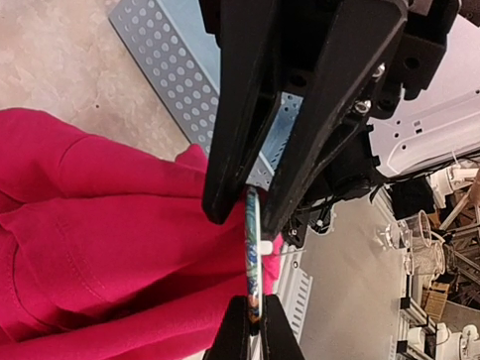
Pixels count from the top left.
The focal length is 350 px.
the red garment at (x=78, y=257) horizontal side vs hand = Left.
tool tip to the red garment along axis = 22 millimeters.
